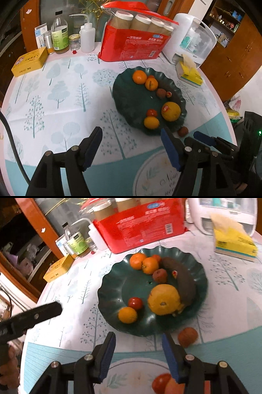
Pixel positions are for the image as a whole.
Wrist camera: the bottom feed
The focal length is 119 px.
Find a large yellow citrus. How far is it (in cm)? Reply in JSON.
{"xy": [164, 300], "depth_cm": 17.8}
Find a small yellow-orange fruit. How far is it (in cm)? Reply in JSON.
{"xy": [127, 315], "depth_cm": 20.0}
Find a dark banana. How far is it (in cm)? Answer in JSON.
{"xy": [184, 282], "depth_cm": 20.1}
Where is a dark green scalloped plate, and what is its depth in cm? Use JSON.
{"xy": [117, 286], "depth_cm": 28.5}
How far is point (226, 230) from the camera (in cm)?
19.6
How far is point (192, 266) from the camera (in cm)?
23.6
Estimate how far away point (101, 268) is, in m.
0.374
